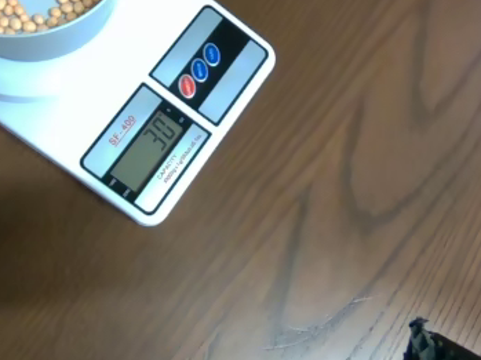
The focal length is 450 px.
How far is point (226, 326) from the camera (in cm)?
27.9
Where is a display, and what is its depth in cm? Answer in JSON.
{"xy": [161, 133], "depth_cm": 28.3}
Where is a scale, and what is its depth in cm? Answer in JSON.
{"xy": [126, 108], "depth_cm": 28.0}
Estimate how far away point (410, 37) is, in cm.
34.3
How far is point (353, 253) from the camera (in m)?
0.30
